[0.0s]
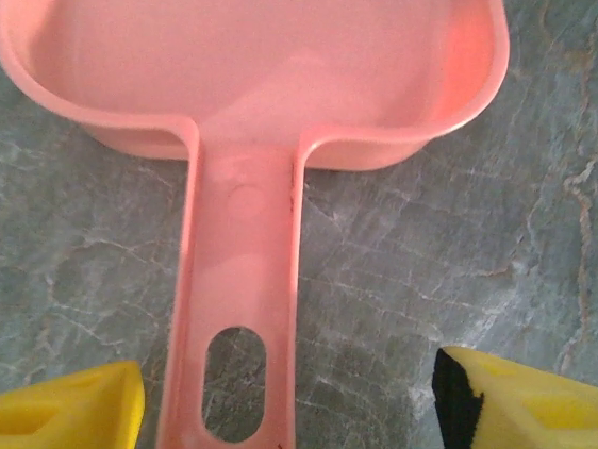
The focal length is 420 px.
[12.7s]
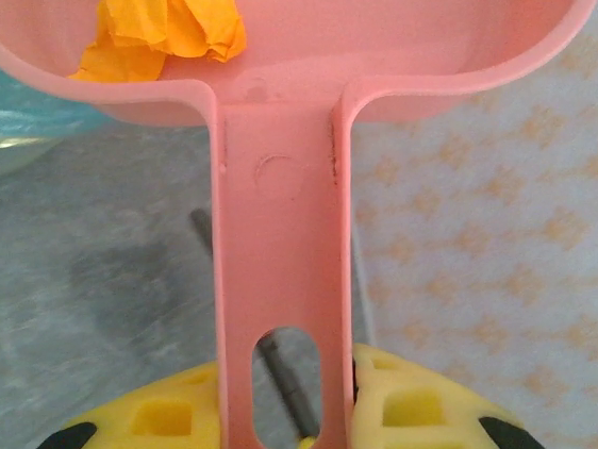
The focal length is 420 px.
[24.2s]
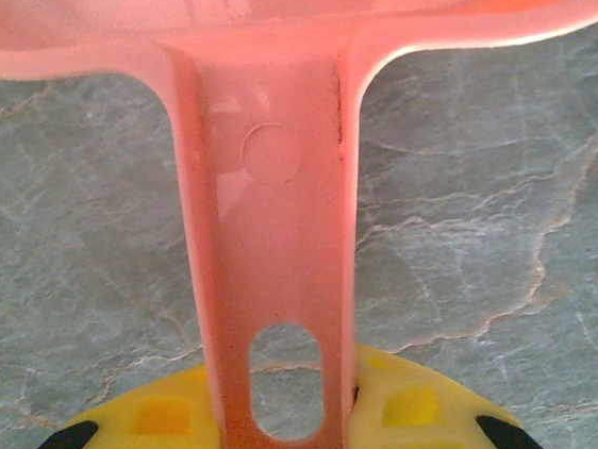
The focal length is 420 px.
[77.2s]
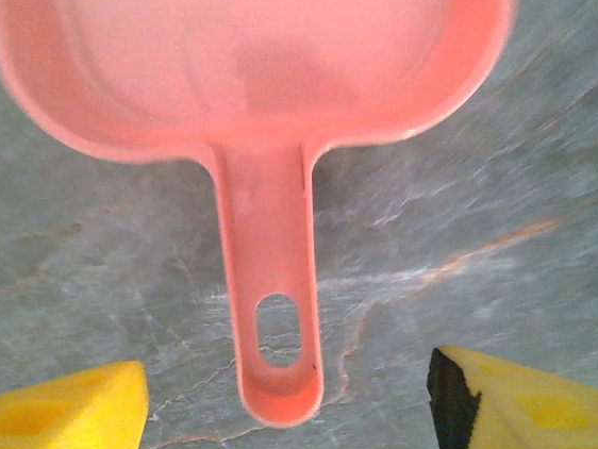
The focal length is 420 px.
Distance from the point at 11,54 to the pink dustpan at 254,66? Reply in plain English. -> Straight line: 8.0 centimetres.
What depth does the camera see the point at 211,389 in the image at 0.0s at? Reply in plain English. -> Around 11.9 centimetres.
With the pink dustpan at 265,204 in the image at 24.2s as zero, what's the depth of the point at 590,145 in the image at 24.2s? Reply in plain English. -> The point at 590,145 in the image at 24.2s is farther by 2.8 centimetres.
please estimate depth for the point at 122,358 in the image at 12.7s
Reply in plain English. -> Looks like 41.0 centimetres.
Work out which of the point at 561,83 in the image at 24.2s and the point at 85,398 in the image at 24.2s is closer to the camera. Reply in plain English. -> The point at 561,83 in the image at 24.2s is nearer.
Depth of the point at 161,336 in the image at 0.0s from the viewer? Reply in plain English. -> Its depth is about 12.1 centimetres.
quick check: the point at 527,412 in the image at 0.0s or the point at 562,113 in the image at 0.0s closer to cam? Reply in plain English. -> I'd say the point at 527,412 in the image at 0.0s.
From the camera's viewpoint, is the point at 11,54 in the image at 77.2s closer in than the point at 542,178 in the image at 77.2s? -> Yes.
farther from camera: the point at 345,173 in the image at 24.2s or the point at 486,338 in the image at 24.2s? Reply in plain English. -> The point at 486,338 in the image at 24.2s is further away.
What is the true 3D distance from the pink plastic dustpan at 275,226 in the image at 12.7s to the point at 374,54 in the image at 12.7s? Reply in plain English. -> Close to 6.2 centimetres.
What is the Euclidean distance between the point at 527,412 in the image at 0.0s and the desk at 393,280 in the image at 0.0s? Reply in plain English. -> Around 6.6 centimetres, point to point.
